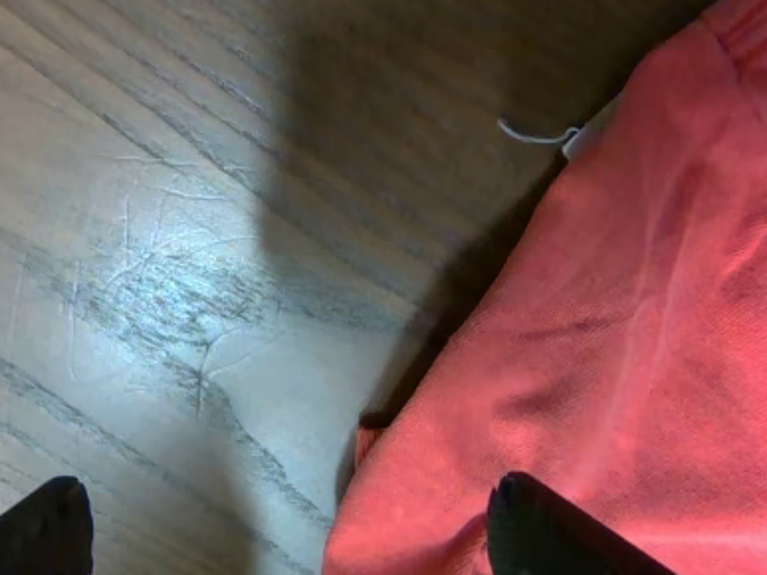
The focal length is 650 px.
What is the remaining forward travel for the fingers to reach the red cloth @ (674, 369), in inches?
2.4 inches
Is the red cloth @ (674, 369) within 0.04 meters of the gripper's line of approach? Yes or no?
no
